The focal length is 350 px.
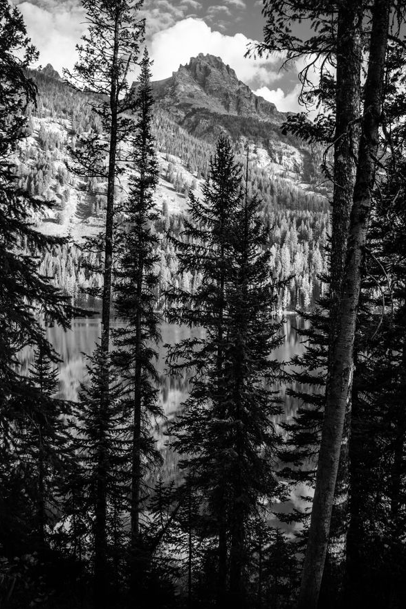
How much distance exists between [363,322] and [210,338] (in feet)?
14.7

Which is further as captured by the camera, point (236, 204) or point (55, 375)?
point (55, 375)

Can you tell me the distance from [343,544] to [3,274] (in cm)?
724

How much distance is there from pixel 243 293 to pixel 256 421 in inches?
130

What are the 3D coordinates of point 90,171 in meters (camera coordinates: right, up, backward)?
(-3.43, 4.04, -10.45)

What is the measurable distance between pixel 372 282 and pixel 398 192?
6616mm

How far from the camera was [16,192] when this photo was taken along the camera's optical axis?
672 centimetres

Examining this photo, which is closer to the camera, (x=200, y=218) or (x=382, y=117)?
(x=382, y=117)

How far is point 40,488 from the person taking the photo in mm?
7734

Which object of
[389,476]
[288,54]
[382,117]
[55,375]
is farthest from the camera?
[55,375]

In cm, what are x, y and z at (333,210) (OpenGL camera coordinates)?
(213, 155, -569)

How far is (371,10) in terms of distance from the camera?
4.61 metres

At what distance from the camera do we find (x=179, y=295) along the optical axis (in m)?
12.1

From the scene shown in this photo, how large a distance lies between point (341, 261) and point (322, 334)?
6561mm

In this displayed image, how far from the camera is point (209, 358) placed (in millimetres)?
11716

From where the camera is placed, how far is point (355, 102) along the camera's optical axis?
5276 millimetres

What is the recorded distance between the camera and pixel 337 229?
17.9 ft

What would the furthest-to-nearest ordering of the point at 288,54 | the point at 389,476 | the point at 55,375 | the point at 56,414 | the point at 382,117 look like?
the point at 55,375, the point at 389,476, the point at 56,414, the point at 288,54, the point at 382,117

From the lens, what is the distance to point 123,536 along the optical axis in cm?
1018

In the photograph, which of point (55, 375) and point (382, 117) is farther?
point (55, 375)

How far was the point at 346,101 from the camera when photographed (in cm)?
526

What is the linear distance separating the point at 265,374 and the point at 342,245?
5.84 metres

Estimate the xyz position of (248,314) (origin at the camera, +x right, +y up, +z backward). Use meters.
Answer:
(1.18, -0.26, -8.94)
